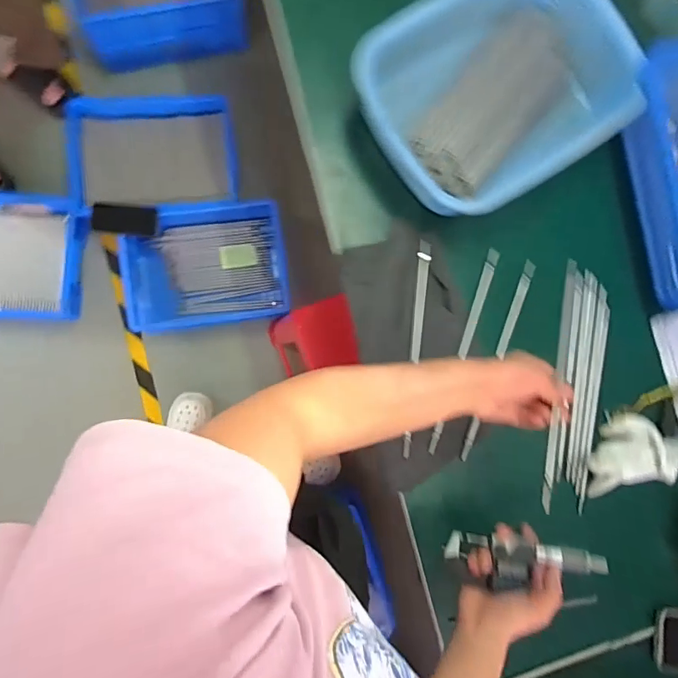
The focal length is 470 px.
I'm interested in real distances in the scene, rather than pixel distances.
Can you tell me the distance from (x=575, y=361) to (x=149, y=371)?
40.57 inches

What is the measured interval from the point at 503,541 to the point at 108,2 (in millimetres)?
1488

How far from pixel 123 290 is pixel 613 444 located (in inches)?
44.43

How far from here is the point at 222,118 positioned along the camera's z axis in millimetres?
1212

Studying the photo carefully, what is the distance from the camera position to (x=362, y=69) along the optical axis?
0.543 metres

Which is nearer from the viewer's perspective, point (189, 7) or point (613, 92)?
point (613, 92)

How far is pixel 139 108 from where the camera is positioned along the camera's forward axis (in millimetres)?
1188

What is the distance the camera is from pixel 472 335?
619mm

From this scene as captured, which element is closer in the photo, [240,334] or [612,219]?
[612,219]

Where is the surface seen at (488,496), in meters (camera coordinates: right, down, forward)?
(0.195, 0.206, 0.622)

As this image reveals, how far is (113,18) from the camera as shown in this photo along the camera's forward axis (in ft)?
4.020

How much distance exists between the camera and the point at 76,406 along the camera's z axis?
1247mm

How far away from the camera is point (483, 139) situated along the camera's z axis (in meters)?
0.625

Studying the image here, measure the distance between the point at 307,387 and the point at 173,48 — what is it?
1.330 metres

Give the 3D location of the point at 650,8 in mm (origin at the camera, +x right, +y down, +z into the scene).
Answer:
(474, -503, 723)

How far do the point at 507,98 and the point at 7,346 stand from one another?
4.191 feet

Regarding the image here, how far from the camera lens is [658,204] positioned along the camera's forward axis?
0.639m

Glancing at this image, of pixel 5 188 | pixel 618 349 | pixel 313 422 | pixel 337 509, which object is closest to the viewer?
pixel 313 422

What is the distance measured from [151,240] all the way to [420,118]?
34.14 inches

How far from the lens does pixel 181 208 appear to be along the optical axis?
47.44 inches

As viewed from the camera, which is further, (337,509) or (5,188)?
(5,188)

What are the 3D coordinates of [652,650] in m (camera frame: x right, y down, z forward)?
(0.396, 0.394, 0.600)

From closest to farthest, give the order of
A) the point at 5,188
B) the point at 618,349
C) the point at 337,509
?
1. the point at 337,509
2. the point at 618,349
3. the point at 5,188
